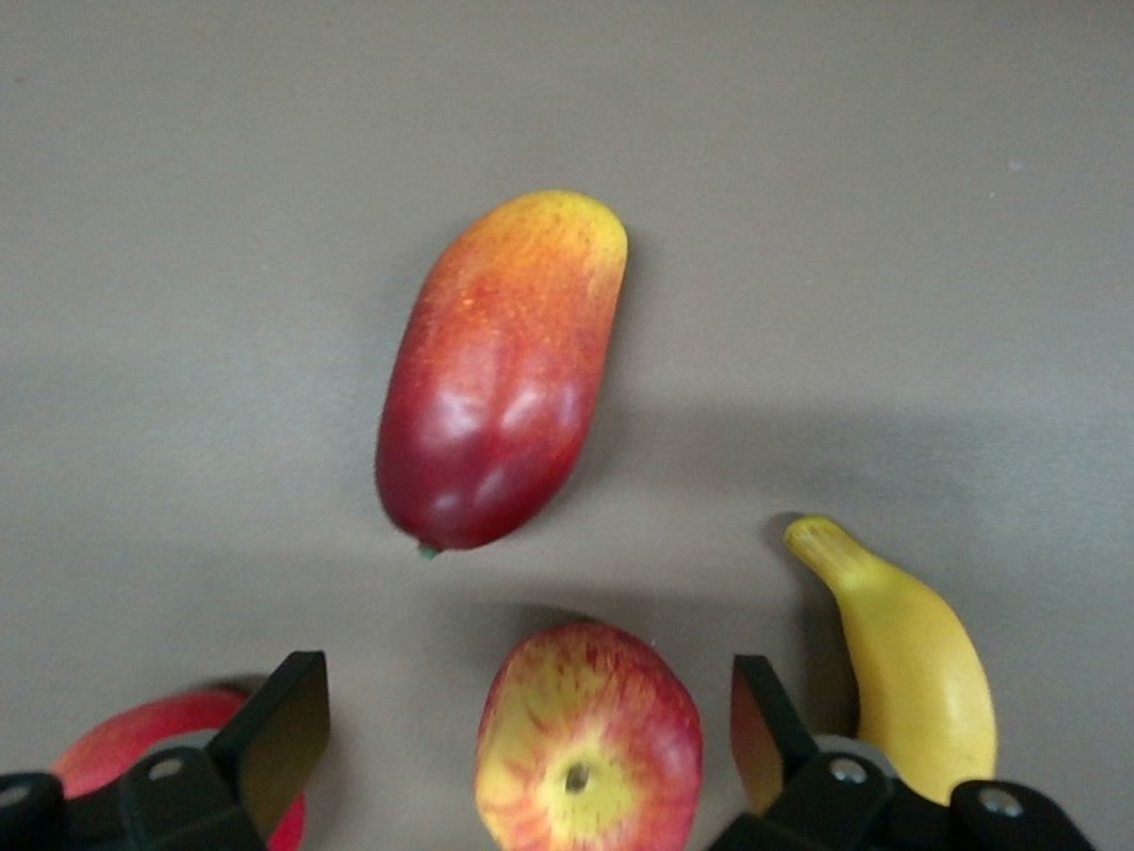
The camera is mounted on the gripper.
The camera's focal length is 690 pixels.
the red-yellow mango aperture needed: 6.1 cm
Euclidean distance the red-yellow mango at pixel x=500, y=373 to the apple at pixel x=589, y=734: 10.4 cm
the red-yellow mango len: 11.5 cm
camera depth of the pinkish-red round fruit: 21.1 cm
